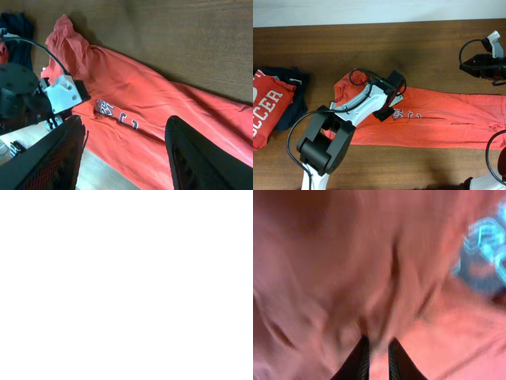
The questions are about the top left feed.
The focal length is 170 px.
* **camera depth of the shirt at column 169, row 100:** 0.308 metres
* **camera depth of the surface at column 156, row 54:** 0.322 metres
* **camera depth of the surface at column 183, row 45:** 0.291 metres
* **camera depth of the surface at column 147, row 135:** 0.341 metres
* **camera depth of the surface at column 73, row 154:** 0.088 metres
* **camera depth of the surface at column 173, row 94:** 0.302 metres
